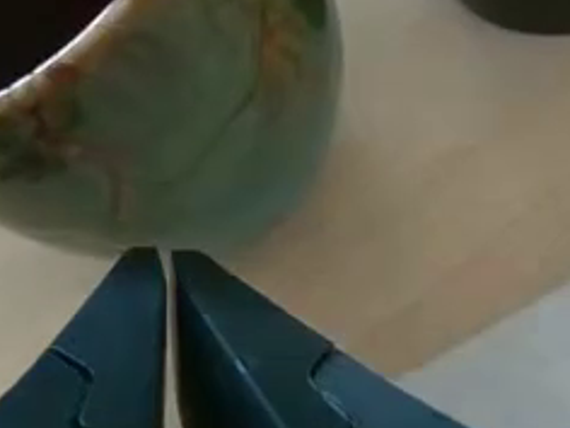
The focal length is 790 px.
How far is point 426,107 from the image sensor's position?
0.686ft

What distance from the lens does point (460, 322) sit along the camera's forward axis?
0.189m

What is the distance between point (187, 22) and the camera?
0.372ft

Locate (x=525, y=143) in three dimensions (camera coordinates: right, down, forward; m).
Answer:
(0.054, -0.017, 0.198)

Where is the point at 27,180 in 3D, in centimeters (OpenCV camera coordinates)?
(-4.1, -0.5, 12.0)

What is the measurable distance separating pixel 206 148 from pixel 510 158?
9.1 cm

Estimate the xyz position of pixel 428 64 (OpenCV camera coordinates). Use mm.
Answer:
(36, -39, 213)

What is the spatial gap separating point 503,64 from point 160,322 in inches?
5.88

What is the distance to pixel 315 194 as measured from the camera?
0.211 m

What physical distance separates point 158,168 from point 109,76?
24mm

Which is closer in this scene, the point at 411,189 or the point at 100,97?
the point at 100,97

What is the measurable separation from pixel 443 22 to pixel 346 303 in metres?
0.078

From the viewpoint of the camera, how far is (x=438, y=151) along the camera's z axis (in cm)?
20.4

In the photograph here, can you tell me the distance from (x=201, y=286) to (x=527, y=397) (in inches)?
4.31

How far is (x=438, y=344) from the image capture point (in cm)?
18.9

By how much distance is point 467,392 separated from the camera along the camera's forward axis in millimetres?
185

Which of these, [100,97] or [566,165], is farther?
[566,165]

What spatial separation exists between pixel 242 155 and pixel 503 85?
88 millimetres

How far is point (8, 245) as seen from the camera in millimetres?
238

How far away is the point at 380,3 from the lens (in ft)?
0.728
